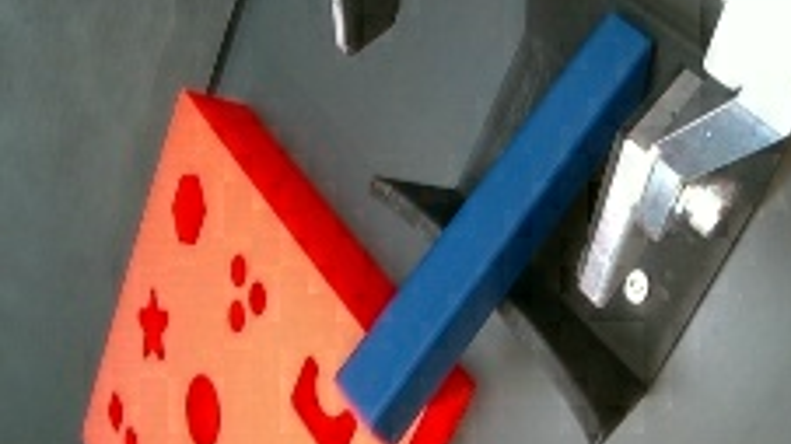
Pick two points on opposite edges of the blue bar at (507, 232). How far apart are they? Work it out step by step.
Actual size ≈ 3.0 cm
Edges: (465, 201), (533, 251)
Size in the image = √((533 − 465)² + (251 − 201)²) = 84 px
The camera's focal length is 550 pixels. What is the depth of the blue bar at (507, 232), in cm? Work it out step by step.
Distance from the camera = focal length × actual size / size in the image = 550 × 3.0 / 84 = 19.6 cm
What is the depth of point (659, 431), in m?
0.241
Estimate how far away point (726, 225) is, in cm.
22.1
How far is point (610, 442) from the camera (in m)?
0.253
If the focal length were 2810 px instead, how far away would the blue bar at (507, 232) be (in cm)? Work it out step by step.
Distance from the camera = focal length × actual size / size in the image = 2810 × 3.0 / 84 = 100.4 cm
